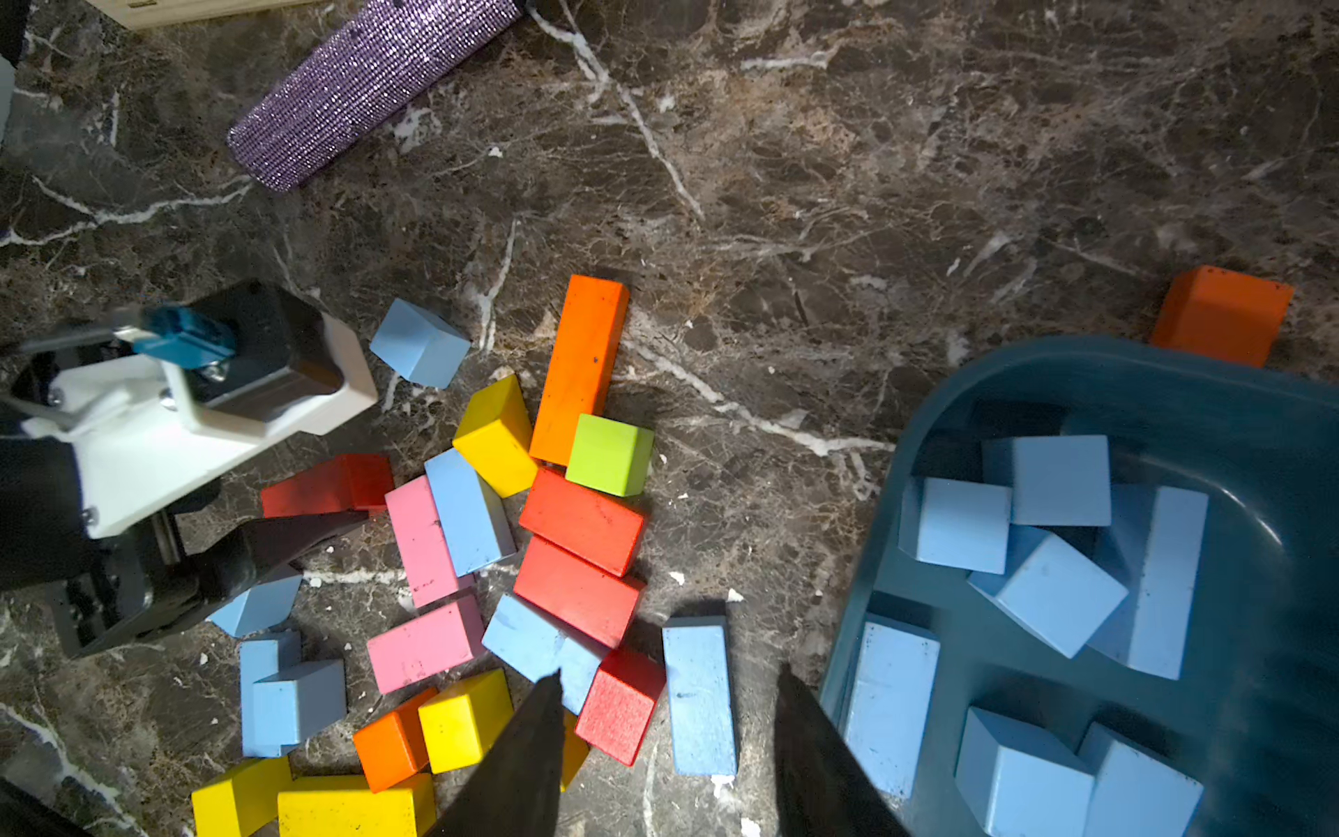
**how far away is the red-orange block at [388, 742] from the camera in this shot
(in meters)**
0.230 meters

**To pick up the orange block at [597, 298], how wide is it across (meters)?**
0.031 meters

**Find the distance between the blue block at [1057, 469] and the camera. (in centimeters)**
16.8 centimeters

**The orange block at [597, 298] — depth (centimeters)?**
23.4 centimeters

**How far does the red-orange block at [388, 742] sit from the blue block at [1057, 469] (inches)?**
12.3 inches

